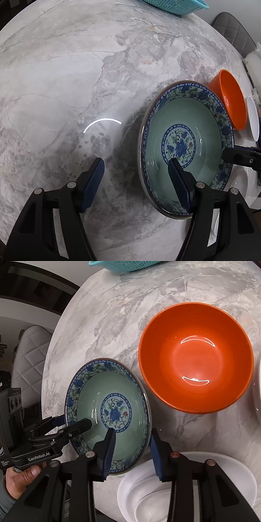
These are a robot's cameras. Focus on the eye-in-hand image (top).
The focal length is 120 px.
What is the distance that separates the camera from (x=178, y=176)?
0.290 ft

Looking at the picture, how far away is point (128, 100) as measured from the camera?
142 millimetres

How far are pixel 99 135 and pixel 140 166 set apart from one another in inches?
2.43

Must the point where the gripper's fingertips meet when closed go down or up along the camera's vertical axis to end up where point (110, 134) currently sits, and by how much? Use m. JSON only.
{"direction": "up", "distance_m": 0.030}

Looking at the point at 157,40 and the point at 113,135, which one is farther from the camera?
the point at 157,40

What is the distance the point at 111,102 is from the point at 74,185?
0.096 metres

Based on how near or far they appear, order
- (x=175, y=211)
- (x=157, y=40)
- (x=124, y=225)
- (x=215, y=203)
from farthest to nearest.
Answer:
(x=157, y=40)
(x=124, y=225)
(x=175, y=211)
(x=215, y=203)

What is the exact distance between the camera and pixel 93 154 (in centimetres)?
12.5

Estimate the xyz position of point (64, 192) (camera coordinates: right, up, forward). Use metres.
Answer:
(-0.043, -0.040, 0.064)

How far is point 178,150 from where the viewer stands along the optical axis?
5.82 inches

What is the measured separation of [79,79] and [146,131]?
10.3cm

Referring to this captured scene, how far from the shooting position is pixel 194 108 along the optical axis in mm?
138

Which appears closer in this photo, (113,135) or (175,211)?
(175,211)

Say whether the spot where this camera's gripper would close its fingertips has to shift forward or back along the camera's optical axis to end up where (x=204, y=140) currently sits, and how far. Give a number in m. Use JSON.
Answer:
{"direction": "forward", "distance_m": 0.023}

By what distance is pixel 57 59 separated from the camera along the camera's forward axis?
12.2cm

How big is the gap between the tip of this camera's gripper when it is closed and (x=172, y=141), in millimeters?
51

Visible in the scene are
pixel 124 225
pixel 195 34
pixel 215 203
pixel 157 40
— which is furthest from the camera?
pixel 195 34

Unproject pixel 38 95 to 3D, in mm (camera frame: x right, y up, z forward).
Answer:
(-110, 41, 113)

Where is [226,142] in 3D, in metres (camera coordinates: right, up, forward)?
(0.134, -0.017, 0.133)

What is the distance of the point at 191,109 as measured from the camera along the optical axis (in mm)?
139

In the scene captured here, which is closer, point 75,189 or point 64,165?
point 75,189

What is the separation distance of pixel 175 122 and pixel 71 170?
0.430 feet

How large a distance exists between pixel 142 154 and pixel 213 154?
0.128m

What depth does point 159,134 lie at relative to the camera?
139 millimetres

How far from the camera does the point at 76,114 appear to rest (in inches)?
4.90

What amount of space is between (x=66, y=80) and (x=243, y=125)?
294mm

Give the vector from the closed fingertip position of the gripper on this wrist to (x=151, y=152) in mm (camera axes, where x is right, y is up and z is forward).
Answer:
(15, 9, 1)
